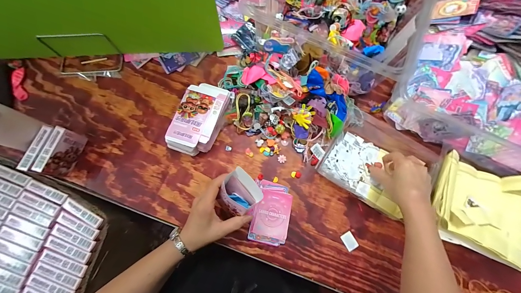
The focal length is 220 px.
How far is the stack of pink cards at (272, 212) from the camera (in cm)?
45.9
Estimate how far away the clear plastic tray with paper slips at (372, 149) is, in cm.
47.5
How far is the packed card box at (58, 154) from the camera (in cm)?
46.3
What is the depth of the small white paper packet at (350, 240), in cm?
45.3
